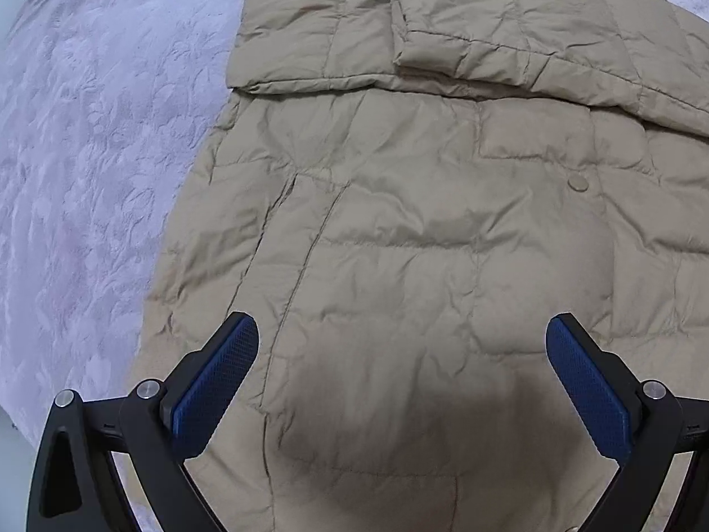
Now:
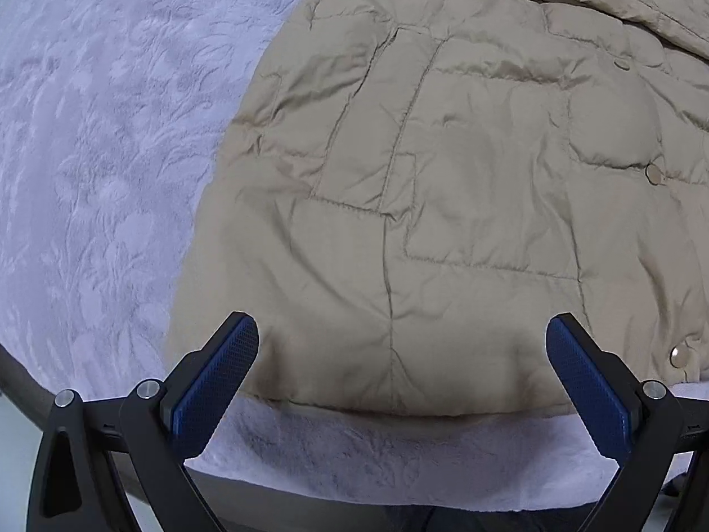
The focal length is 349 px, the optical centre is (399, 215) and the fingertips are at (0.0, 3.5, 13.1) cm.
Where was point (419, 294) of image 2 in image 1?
[291, 485]
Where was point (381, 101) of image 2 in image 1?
[265, 289]
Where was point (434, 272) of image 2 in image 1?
[304, 469]
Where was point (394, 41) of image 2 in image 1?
[290, 194]
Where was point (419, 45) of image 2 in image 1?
[312, 203]
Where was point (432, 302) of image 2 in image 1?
[302, 490]
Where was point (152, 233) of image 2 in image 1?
[109, 378]
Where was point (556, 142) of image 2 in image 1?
[454, 329]
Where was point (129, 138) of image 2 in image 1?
[84, 282]
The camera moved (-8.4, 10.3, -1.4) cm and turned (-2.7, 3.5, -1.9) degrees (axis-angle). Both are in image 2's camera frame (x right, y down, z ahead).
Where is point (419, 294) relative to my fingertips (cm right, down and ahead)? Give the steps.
Match in image 1: (291, 485)
Lens distortion: too large to triangulate
Depth by eye ≈ 16.3 cm
Right of the camera = (x − centre x) × depth ÷ focal length = (419 − 399) × 16.3 ÷ 349 = 0.9 cm
Down from the camera = (y − centre y) × depth ÷ focal length = (294 − 215) × 16.3 ÷ 349 = 3.7 cm
From the fingertips = (right, down, depth) − fingertips = (0.9, 3.7, 16.3) − (0.0, 3.5, 13.1) = (0.9, 0.2, 3.2) cm
Would closing now pinch that exact spot? no
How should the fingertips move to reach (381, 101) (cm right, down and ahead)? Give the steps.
Match in image 1: (265, 289)
Lens distortion: small
Corrected for the turn = (265, 289) rotated by (2.7, -3.5, 1.9) degrees = (239, 269)
Shift in y = 269 − 101 = 168 px
Pixels from centre = 269 − 215 = 54 px
Depth = (focal length × move down − pixels from centre × move ahead) ÷ shift = (349 × 10.3 − 54 × (-1.4)) ÷ 168 = (3594.7 − (-75.6)) ÷ 168 = 3670.3 ÷ 168 = 21.8 cm
Right of the camera ≈ -1.2 cm
Down from the camera ≈ -7.4 cm
From the fingertips = (right, down, depth) − fingertips = (-1.2, -7.4, 21.8) − (0.0, 3.5, 13.1) = (-1.2, -10.9, 8.7) cm
Would closing now pinch that exact spot? no
